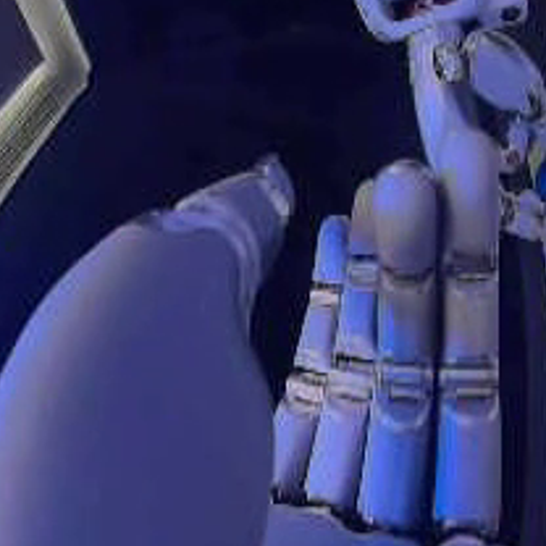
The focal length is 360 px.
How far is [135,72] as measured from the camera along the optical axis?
132.3cm

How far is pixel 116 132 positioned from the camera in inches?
44.85

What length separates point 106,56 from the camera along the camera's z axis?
56.58 inches

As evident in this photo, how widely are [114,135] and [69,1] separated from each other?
0.653 m

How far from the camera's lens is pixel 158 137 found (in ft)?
3.514

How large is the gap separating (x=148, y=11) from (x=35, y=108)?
57.5cm

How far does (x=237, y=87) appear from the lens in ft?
3.616

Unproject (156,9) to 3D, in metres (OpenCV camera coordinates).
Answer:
(-0.466, -0.894, 1.276)

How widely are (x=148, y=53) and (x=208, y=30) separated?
309 mm

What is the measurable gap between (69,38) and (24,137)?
407mm

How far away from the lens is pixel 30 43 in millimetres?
1109

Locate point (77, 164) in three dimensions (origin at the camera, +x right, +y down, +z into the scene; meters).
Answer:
(-0.684, -0.318, 1.106)

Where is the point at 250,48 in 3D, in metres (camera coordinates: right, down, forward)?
(-0.071, -0.661, 1.204)

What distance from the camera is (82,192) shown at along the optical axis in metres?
1.030

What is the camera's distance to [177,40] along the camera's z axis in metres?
1.337

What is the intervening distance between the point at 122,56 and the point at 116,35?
84mm

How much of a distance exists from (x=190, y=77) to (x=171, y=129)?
9.44 inches

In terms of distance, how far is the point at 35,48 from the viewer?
1134 mm
